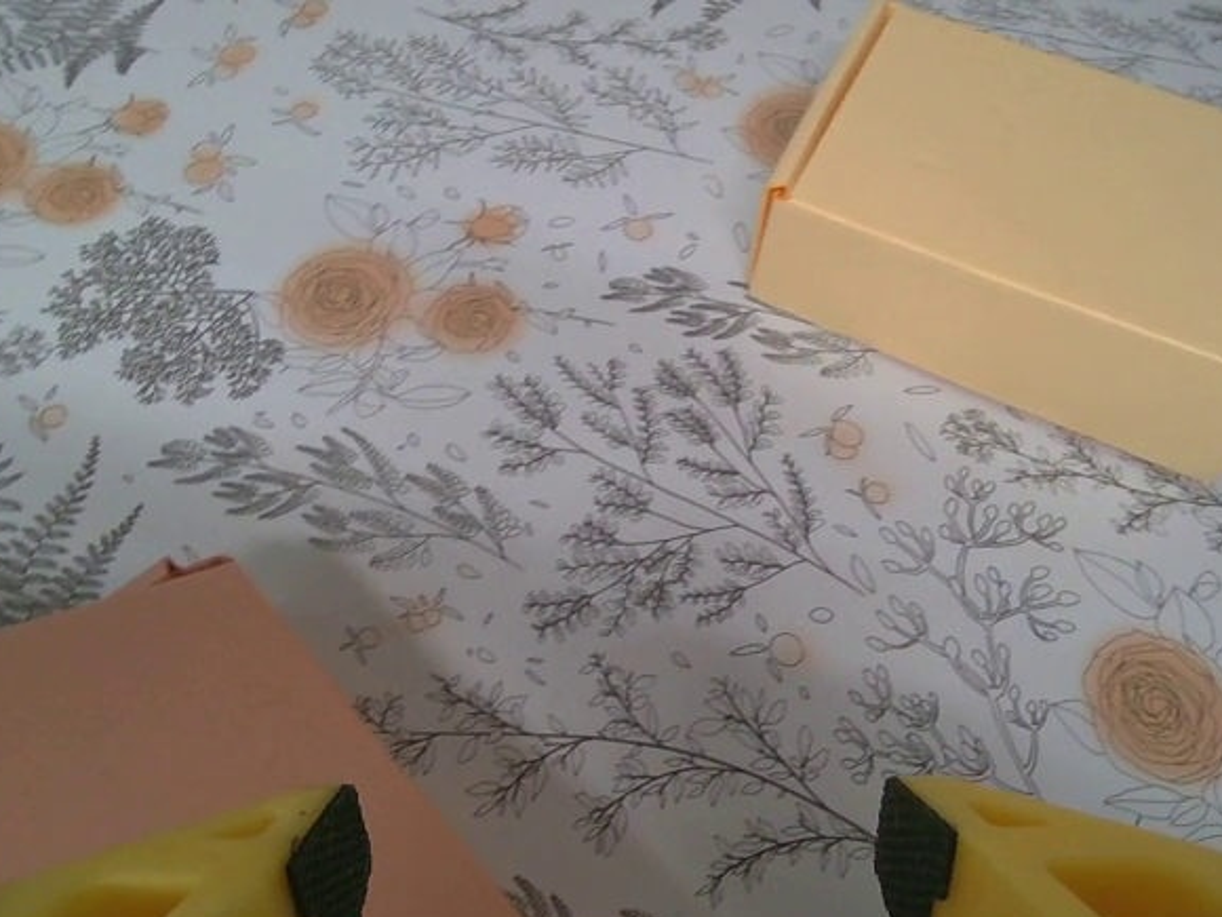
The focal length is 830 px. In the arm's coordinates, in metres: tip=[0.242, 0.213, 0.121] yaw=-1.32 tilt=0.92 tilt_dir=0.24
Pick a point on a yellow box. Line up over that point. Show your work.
Yellow box: pixel (1046, 230)
Where the gripper would land: (616, 877)
Offset right in the image: about 0.121 m
Offset up in the image: about 0.158 m
Image right, in the arm's axes = (cos(yaw), sin(yaw)) = (cos(-1.32), sin(-1.32)) = (0.248, -0.969)
Image up, in the arm's axes = (-sin(yaw), cos(yaw)) = (0.969, 0.248)
Move = offset right * image right + offset up * image up = 0.121 * (0.248, -0.969) + 0.158 * (0.969, 0.248) = (0.183, -0.078) m
Goal = tip + move = (0.242, 0.213) + (0.183, -0.078) = (0.425, 0.135) m
Length of the move = sqrt(0.183^2 + (-0.078)^2) = 0.199 m
Lined up before the move (within 0.02 m)? 0.199 >= 0.02, so no
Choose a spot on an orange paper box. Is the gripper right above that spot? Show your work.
Orange paper box: pixel (133, 753)
Where the gripper would land: (616, 877)
Offset right in the image: about -0.089 m
Offset up in the image: about 0.019 m
Image right, in the arm's axes = (cos(yaw), sin(yaw)) = (cos(-1.32), sin(-1.32)) = (0.248, -0.969)
Image up, in the arm's axes = (-sin(yaw), cos(yaw)) = (0.969, 0.248)
Move = offset right * image right + offset up * image up = -0.089 * (0.248, -0.969) + 0.019 * (0.969, 0.248) = (-0.004, 0.091) m
Goal = tip + move = (0.242, 0.213) + (-0.004, 0.091) = (0.238, 0.304) m
Length of the move = sqrt((-0.004)^2 + 0.091^2) = 0.091 m
Lined up (within 0.02 m)? 0.091 >= 0.02, so no
